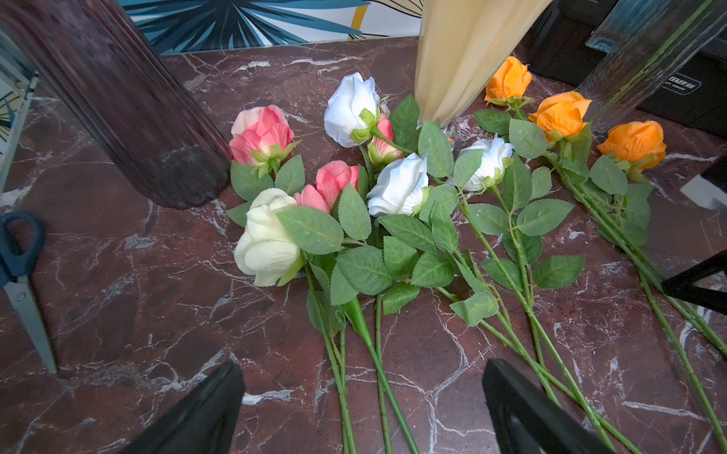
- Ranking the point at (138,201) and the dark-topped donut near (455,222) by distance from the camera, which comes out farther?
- No dark-topped donut in this image.
